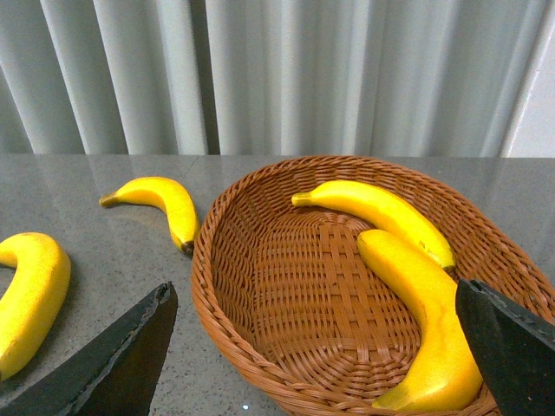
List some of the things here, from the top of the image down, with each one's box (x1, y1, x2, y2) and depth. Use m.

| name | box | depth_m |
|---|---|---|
| brown wicker basket | [193, 156, 555, 416] | 0.309 |
| yellow banana | [99, 177, 199, 255] | 0.421 |
| yellow banana | [291, 180, 454, 270] | 0.377 |
| yellow banana | [357, 230, 482, 412] | 0.195 |
| yellow banana | [0, 232, 70, 380] | 0.270 |

